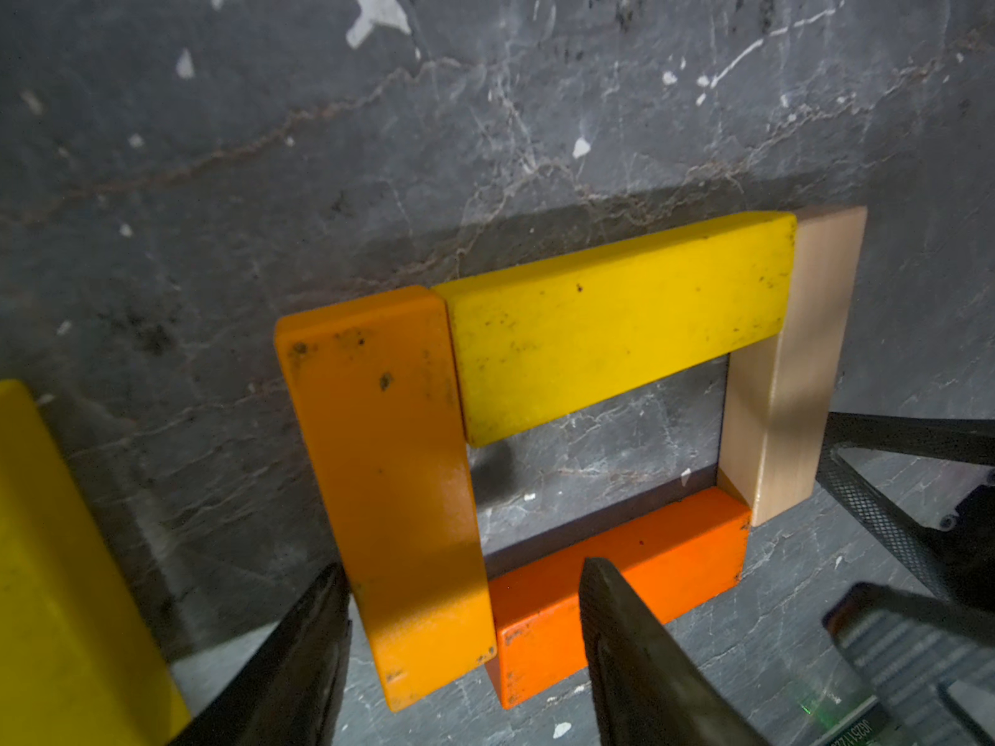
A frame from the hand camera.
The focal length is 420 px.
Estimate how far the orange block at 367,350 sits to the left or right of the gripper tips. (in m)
Left by 0.017 meters
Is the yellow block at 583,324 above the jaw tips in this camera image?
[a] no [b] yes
b
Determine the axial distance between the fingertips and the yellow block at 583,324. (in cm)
1.6 centimeters
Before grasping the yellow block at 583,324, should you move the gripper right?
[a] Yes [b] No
a
